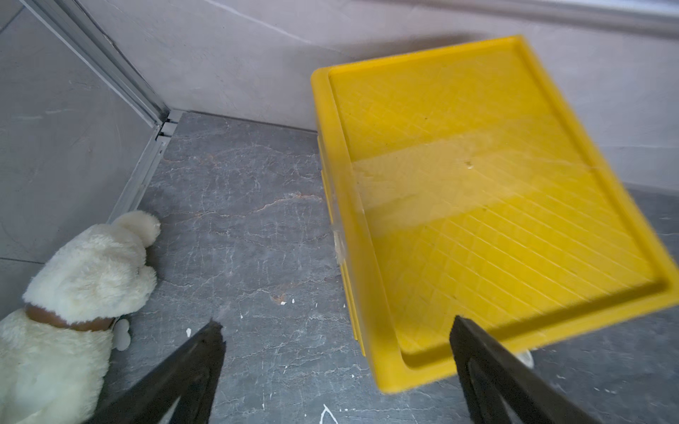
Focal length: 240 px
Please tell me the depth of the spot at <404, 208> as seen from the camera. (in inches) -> About 5.7 in from the camera.
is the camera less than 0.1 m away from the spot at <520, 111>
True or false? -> False
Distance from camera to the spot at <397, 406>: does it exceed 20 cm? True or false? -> True
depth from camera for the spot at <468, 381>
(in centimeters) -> 8.5 cm.
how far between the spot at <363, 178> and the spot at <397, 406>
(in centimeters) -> It comes to 29.6 cm.
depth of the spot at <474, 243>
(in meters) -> That's 0.137 m.
